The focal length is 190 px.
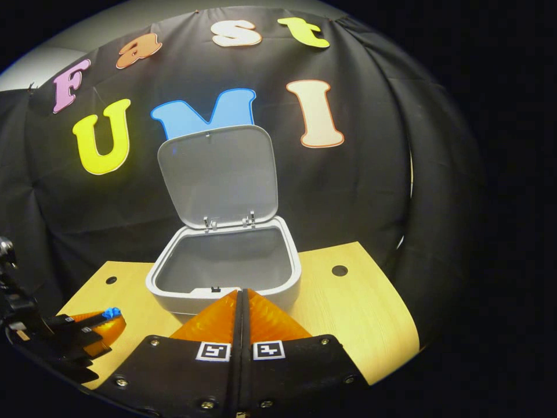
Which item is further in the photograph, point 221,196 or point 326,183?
point 326,183

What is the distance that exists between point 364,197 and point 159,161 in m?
0.68

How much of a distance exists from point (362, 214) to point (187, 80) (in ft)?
2.75

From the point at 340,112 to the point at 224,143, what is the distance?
0.50 metres

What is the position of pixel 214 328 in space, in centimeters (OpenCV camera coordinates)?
(-3.3, 7.9, 8.2)

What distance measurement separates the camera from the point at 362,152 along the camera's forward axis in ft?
2.02

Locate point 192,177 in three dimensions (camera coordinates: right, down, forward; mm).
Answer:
(-142, -62, 283)

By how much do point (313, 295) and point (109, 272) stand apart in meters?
0.77

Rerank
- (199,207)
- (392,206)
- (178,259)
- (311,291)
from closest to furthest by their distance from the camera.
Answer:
(178,259) → (199,207) → (311,291) → (392,206)

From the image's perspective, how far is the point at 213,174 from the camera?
0.29 m

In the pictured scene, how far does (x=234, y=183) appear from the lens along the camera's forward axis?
0.999 ft

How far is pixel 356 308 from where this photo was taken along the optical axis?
397mm

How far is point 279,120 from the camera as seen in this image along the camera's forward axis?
0.53 m

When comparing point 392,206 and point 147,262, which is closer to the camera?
point 147,262

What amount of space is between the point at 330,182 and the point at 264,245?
405 millimetres

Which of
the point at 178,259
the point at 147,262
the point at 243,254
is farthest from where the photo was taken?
the point at 147,262

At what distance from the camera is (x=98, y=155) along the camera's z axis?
396 millimetres

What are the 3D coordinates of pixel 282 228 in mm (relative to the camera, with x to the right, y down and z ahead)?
(7, 37, 315)

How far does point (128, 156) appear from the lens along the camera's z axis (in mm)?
445

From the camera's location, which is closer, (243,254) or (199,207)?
(199,207)

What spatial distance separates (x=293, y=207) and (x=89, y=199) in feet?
2.70

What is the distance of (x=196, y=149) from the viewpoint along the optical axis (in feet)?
0.85

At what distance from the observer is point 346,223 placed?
70.7cm
